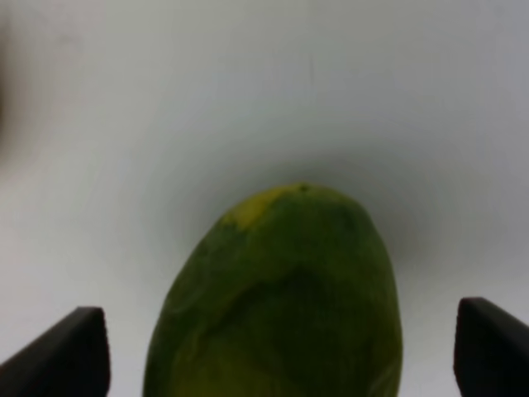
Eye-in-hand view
pre-approach TCP alignment for the green oval fruit located at (283,320) - Left: 0.001 meters, up: 0.011 meters.
the green oval fruit located at (283,320) depth - 0.105 meters.
